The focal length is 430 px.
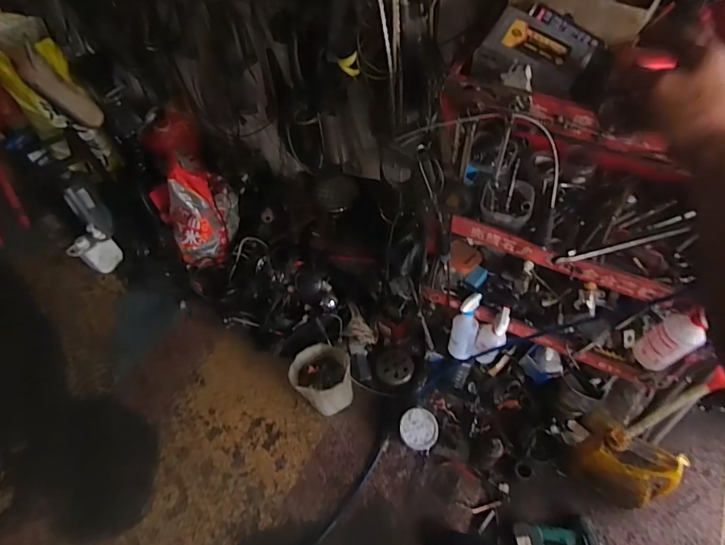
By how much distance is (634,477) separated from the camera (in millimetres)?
1137

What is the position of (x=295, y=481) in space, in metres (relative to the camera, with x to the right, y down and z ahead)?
(-0.211, 0.661, 1.369)

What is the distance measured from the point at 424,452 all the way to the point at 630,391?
64.4 centimetres

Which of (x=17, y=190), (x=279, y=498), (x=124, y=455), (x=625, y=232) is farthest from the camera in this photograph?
(x=17, y=190)

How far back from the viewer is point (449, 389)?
1456mm

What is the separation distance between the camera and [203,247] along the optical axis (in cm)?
170.7

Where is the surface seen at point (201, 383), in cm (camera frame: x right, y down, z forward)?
(-57.9, 40.0, 155.8)

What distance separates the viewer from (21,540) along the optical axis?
1.25 metres

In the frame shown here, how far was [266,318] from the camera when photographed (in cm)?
149.4

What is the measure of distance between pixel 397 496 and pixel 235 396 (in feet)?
2.08

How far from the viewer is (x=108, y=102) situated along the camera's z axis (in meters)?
1.85

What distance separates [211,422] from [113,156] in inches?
53.35

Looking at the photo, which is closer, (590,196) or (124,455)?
(590,196)

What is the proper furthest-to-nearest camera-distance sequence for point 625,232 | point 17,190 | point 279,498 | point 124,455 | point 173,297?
point 17,190 → point 173,297 → point 124,455 → point 279,498 → point 625,232

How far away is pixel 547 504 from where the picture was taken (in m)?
1.29

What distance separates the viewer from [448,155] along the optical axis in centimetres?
86.2

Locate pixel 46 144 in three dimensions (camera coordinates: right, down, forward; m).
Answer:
(-1.451, -0.588, 1.988)

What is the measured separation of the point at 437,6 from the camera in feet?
3.41

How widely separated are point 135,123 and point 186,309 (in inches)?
34.13

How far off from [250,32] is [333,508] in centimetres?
154.9

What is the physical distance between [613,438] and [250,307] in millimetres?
1183

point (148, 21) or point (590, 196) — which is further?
point (148, 21)

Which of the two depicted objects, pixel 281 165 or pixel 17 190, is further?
pixel 17 190
